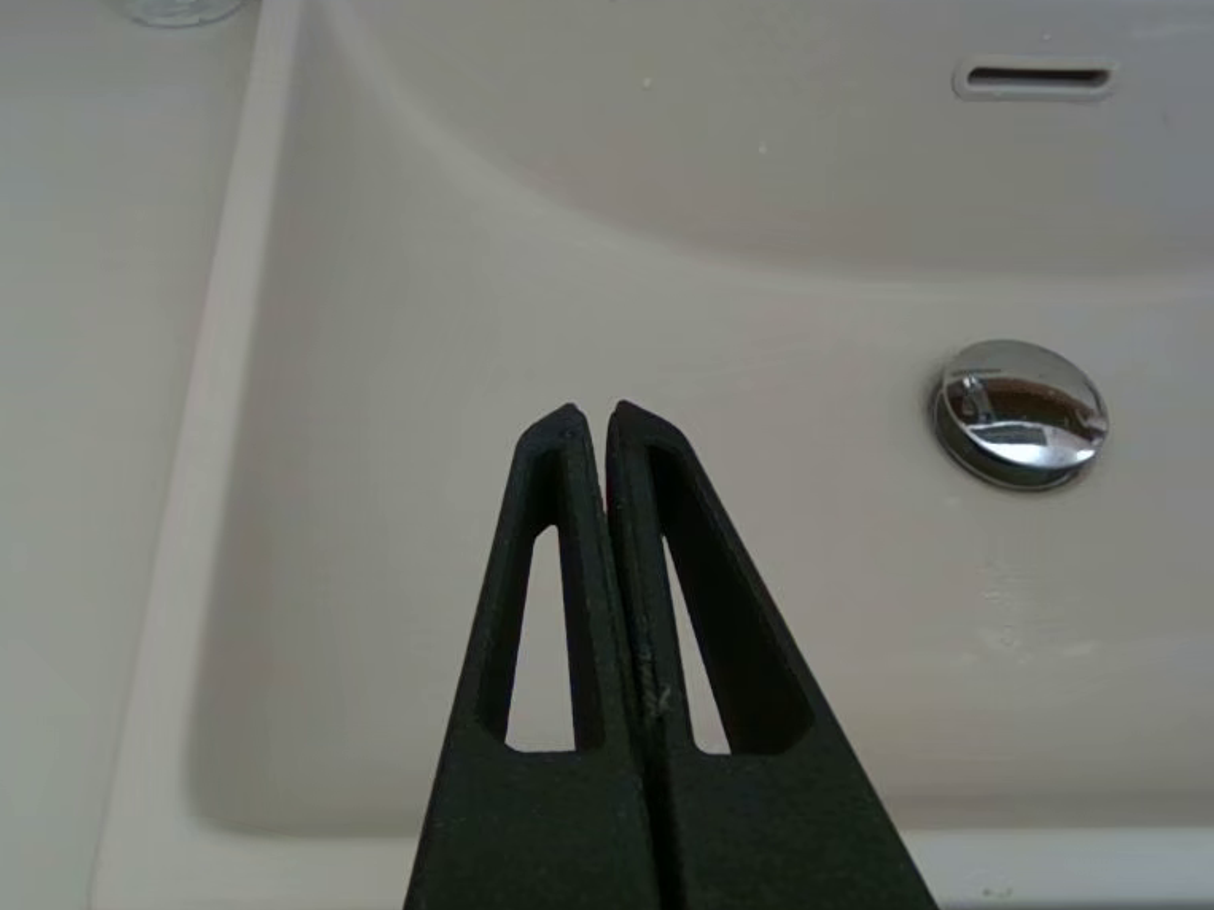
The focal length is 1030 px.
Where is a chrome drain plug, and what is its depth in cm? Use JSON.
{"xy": [1020, 416], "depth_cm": 42.5}
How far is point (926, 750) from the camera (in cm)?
35.5
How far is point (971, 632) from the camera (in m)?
0.384
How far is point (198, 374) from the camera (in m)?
0.267
